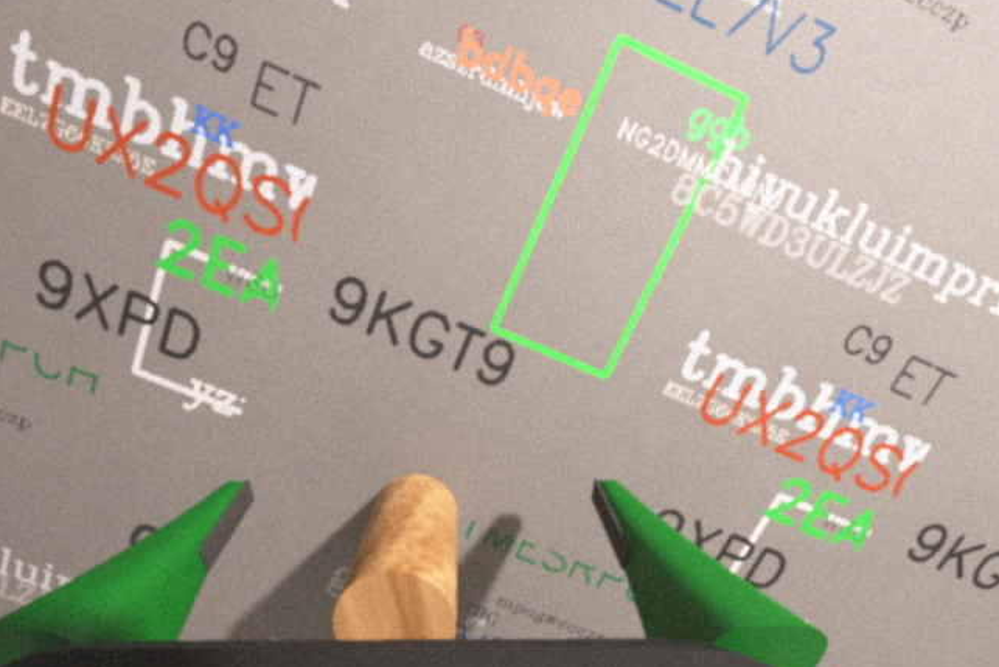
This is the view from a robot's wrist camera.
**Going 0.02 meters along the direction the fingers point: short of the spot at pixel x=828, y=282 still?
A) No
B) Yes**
B)

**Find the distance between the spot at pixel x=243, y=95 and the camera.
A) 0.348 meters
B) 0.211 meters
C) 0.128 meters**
C)

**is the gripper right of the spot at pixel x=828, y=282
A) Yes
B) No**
B)

